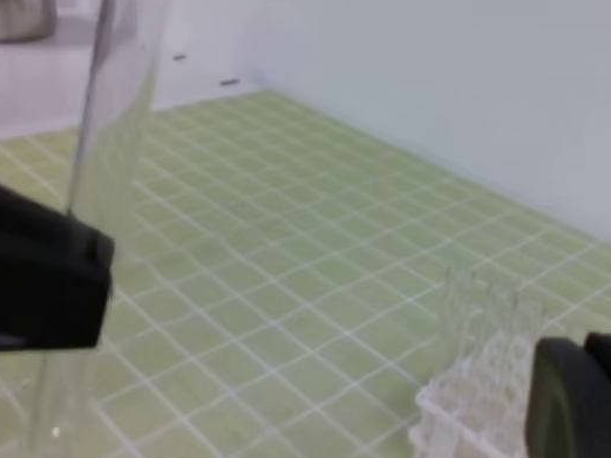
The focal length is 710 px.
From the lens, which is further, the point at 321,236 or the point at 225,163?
the point at 225,163

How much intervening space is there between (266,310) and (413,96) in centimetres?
43.0

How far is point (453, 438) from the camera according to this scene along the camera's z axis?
413 mm

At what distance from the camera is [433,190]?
2.723ft

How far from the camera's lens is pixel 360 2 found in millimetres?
932

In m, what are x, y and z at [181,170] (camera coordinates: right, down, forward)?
(-0.141, -0.067, 0.812)

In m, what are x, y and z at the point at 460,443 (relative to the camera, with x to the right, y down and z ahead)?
(0.089, 0.124, 0.411)

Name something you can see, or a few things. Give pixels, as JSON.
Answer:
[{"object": "tube", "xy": [111, 116]}]

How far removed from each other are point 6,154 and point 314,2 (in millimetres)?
455

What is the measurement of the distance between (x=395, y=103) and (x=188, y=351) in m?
0.515

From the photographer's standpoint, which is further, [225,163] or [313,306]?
[225,163]

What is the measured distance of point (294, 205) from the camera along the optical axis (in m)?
0.763

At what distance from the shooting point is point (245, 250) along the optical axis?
67.2 centimetres

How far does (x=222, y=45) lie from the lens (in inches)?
46.16

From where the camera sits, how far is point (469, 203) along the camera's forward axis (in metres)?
0.807

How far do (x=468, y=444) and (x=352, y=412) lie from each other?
0.106m

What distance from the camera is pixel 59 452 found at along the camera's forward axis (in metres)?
0.439

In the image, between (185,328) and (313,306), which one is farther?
(313,306)
